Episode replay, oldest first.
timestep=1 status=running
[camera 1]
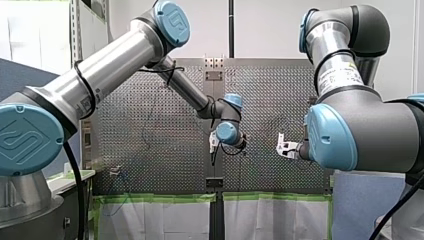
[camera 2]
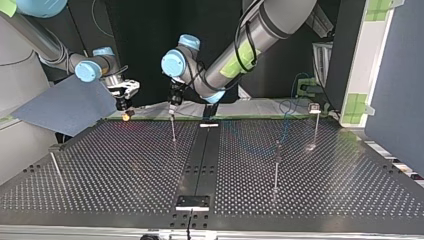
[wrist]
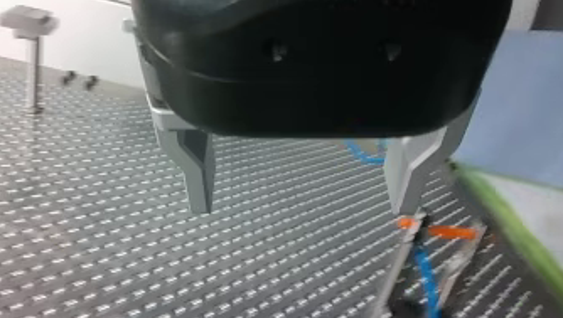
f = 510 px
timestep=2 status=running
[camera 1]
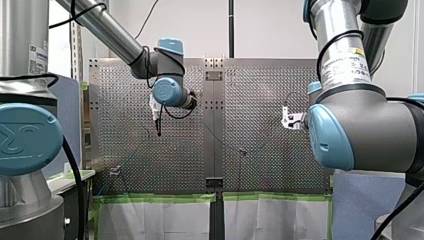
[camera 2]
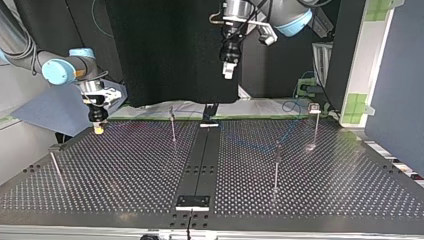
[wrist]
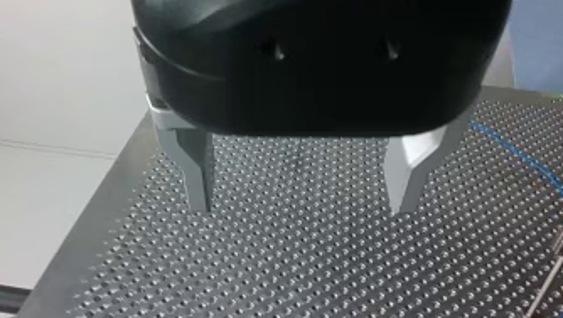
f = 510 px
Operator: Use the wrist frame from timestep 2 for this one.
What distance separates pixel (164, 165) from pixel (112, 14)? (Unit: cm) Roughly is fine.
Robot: It comes to 94 centimetres.
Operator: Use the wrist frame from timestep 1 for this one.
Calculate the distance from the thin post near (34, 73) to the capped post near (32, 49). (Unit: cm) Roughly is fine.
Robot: Just about 3 centimetres.
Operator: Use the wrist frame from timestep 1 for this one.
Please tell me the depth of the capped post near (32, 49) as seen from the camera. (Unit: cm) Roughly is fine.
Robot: The camera is 53 centimetres from the capped post near (32, 49).
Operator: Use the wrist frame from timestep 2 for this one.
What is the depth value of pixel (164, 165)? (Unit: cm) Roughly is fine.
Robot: Around 73 centimetres.
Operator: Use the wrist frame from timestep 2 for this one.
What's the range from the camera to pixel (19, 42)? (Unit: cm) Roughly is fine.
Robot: I'd say 159 centimetres.
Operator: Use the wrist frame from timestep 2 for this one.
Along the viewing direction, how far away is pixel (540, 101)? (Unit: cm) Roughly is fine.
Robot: Its depth is about 97 centimetres.
